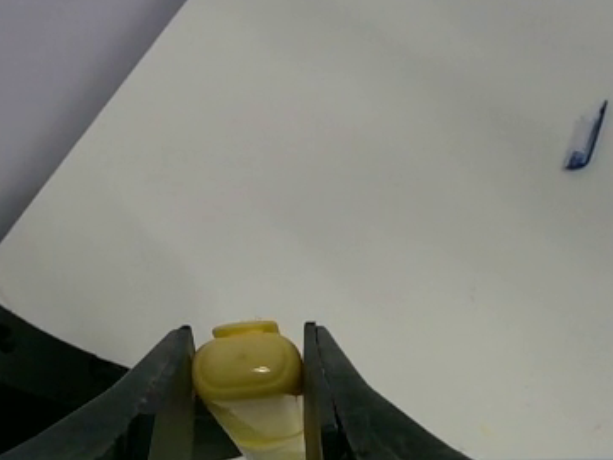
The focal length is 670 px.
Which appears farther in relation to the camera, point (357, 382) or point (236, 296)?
point (236, 296)

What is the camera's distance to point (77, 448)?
0.08 m

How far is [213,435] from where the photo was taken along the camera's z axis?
0.656ft

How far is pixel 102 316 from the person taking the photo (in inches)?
21.61

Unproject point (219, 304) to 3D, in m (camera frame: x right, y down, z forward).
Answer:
(-0.066, 0.057, 0.510)

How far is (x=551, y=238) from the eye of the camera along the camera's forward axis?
43.2 cm

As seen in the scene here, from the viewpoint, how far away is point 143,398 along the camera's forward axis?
0.10m

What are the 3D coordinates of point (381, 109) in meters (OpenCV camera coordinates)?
(0.054, -0.088, 0.502)

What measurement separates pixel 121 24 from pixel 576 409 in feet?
1.61

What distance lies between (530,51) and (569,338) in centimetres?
19.7

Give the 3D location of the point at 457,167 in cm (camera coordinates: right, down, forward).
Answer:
(10.3, -4.3, 46.8)

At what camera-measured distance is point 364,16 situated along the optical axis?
52.8cm

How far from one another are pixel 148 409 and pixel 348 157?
417mm

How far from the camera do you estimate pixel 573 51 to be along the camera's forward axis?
1.507 ft

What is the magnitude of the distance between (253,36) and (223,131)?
0.280 ft

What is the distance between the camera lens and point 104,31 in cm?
60.4

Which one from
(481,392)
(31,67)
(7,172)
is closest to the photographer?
(481,392)

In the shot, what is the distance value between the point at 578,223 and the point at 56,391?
0.35 m

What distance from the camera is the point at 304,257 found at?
49.3 cm

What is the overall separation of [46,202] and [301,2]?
0.948ft

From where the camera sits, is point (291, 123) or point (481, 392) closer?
point (481, 392)

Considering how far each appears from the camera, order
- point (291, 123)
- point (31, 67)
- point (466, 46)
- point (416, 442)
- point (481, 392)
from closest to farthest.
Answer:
point (416, 442)
point (481, 392)
point (466, 46)
point (291, 123)
point (31, 67)
